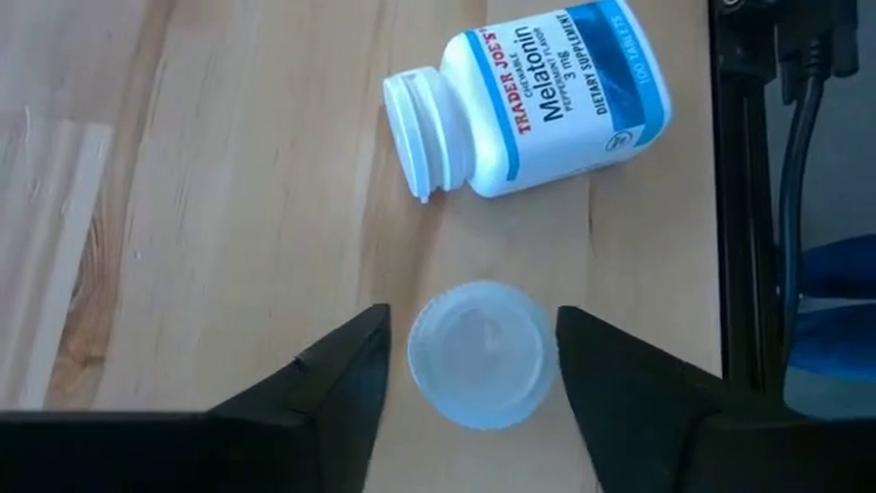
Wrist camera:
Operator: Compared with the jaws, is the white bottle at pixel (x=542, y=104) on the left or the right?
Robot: Right.
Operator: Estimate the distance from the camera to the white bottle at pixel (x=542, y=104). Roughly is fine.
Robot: ~5 in.
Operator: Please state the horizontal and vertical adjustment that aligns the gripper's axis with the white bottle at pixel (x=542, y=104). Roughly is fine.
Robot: Right by 1 in, then up by 2 in.
